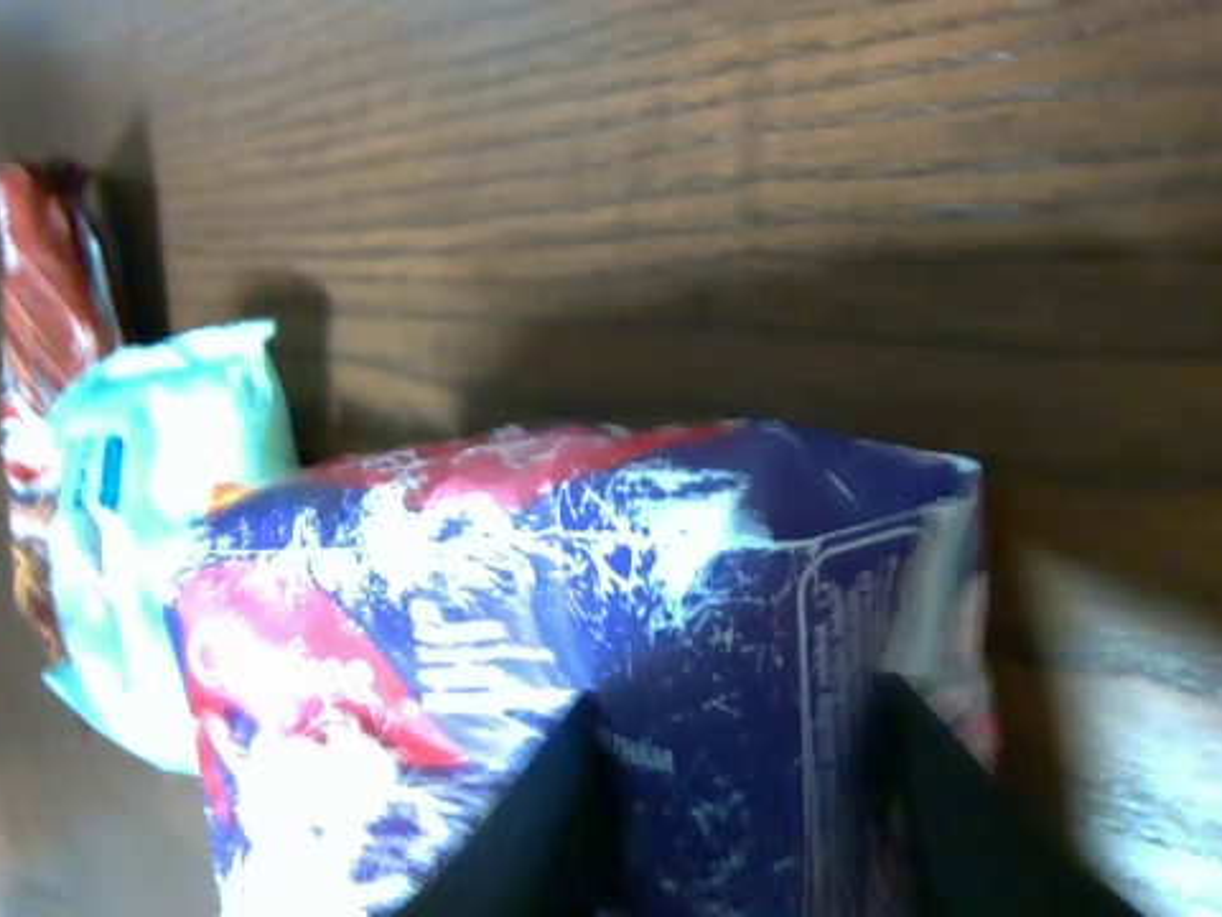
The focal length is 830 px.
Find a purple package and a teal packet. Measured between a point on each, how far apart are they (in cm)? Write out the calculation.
Purple package: at (696, 571), depth: about 7.5 cm
Teal packet: at (169, 421), depth: about 19.2 cm
Difference across the image: about 12.9 cm
Depth difference = 19.2 - 7.5 = 11.7 cm
Distance = sqrt(difference across the image^2 + depth difference^2) = sqrt(12.9^2 + 11.7^2) = 17.4 cm
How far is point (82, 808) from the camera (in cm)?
34.1
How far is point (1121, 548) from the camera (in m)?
0.108
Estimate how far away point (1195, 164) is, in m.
0.099
